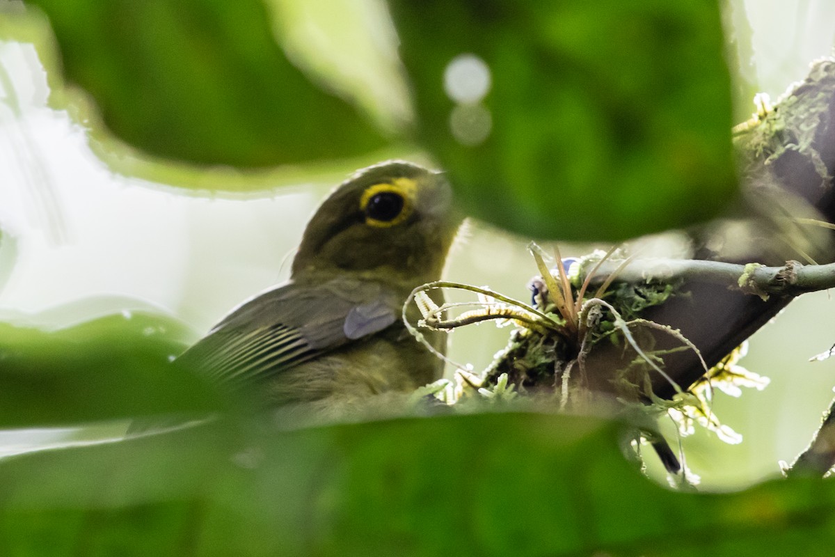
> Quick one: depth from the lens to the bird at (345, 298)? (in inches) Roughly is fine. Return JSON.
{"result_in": 8}
